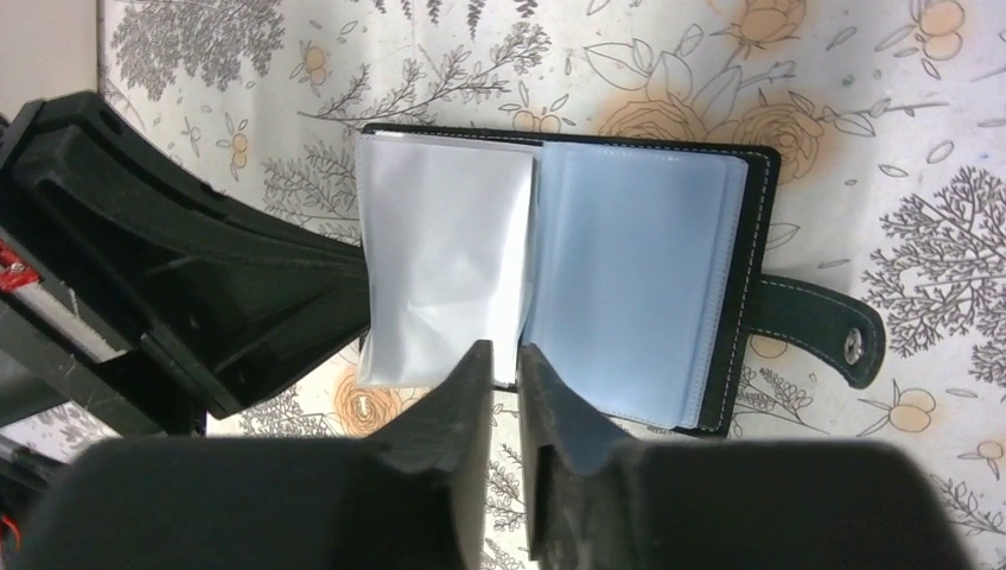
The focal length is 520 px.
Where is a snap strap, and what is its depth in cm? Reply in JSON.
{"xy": [820, 334], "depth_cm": 16.1}
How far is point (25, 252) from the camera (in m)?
0.112
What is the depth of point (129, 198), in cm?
13.2
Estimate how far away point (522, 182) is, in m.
0.187
